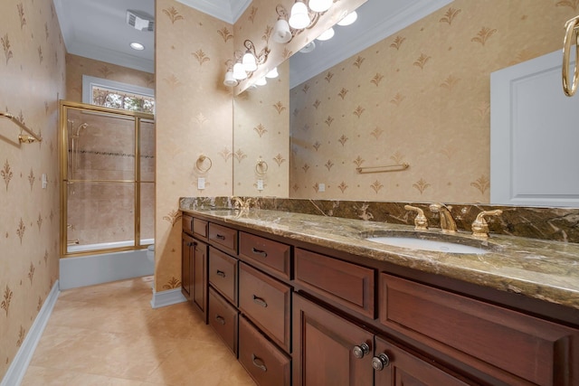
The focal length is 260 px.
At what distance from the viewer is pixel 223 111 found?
8.13 ft

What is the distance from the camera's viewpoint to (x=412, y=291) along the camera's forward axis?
0.59m

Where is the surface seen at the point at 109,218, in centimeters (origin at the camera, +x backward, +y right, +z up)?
(-326, -222, -31)

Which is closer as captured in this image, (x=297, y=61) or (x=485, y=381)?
(x=485, y=381)

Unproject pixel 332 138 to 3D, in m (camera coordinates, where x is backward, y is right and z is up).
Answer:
(-1.52, 0.25, 0.31)

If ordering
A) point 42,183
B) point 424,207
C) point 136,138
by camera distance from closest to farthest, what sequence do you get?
point 424,207 → point 42,183 → point 136,138

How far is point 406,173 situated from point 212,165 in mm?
1760

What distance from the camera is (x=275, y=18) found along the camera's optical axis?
2041mm

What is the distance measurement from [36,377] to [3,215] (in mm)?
853

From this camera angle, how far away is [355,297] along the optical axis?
0.72m

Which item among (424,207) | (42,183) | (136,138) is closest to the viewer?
(424,207)

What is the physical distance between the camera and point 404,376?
61 cm

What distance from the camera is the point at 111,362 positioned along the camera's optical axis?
1474 mm

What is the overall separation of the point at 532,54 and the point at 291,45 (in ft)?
4.69

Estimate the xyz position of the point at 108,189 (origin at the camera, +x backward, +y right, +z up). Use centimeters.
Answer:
(-326, -224, 4)

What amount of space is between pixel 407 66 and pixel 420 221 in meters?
0.68

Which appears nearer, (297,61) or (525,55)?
(525,55)

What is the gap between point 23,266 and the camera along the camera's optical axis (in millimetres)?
1471

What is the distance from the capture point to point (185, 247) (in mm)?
2189

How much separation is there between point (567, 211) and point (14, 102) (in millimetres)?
2320

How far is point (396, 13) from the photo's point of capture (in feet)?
3.91

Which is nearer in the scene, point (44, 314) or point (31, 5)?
point (31, 5)

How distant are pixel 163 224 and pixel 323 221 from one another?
149 centimetres
